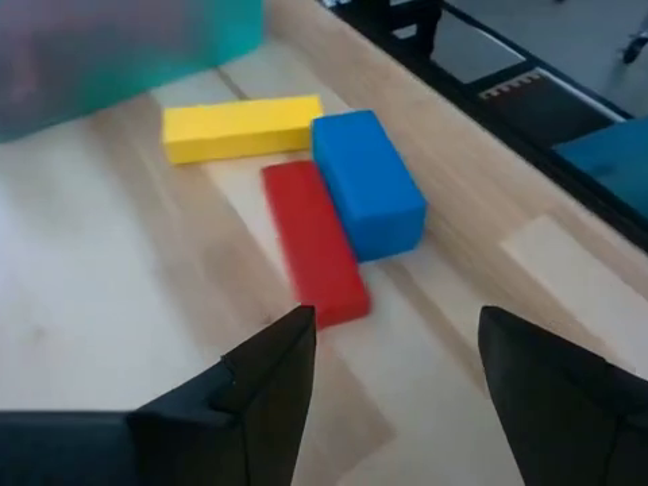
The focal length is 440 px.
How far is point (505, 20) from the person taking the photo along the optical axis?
2047 millimetres

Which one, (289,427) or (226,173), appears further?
(226,173)

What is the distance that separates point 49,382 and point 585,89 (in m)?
2.05

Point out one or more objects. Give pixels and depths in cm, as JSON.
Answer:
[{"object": "red block", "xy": [316, 243], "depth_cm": 17.0}, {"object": "yellow block", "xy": [243, 128], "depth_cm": 21.2}, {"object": "blue block", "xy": [369, 182], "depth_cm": 17.1}]

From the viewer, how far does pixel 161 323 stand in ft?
0.54

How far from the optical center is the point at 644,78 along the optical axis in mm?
1754

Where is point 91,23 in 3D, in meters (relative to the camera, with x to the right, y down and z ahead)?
(-0.106, -0.100, 0.207)

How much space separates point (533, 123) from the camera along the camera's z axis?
5.106 ft

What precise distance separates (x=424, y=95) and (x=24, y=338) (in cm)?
22.7

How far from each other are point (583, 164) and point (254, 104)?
0.53 meters

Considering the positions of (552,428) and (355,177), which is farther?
(355,177)

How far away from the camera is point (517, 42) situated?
1.92 metres

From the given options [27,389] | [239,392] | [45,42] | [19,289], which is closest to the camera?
[239,392]

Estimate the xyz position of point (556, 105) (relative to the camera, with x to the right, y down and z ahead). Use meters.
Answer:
(0.905, -0.533, 1.627)

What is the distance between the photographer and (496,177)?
0.22m

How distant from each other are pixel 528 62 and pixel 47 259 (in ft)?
6.80

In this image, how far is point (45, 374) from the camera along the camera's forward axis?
0.15 metres

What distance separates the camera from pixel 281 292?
174mm
